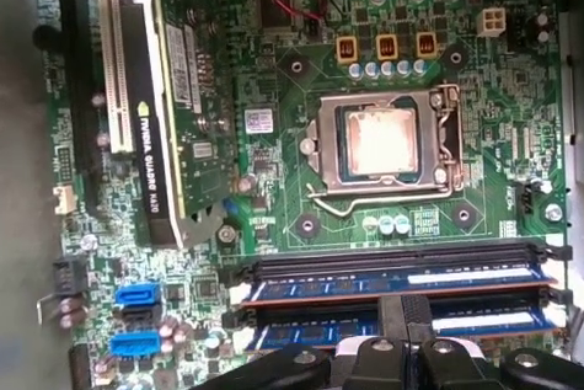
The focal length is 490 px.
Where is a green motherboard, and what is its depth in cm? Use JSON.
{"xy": [292, 106], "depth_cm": 23.0}
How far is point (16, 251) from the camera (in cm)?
20.6
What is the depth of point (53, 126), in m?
0.23
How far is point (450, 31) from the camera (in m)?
0.23
